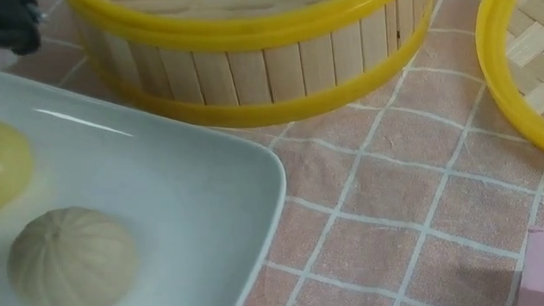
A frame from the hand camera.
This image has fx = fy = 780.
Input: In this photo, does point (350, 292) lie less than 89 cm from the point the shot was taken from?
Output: Yes.
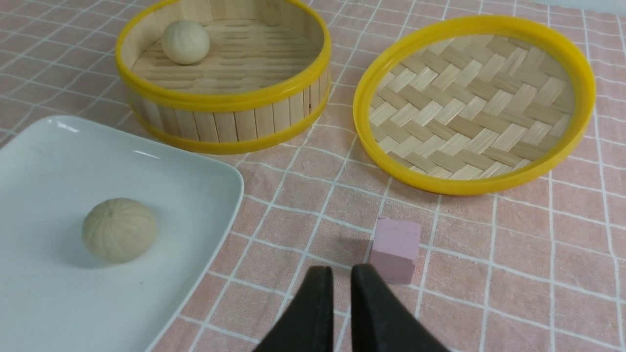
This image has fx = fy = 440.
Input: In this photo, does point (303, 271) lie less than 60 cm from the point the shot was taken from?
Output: Yes.
